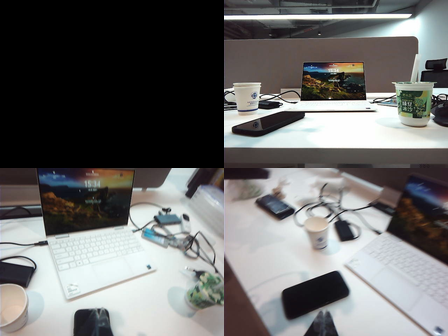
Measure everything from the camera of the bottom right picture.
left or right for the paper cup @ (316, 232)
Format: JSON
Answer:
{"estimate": "left"}
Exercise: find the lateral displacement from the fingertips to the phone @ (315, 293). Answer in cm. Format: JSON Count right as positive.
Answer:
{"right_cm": -5.2}
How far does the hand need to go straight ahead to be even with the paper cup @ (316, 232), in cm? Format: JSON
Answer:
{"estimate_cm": 33.8}
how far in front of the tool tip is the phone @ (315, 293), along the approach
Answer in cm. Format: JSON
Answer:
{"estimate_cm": 22.1}
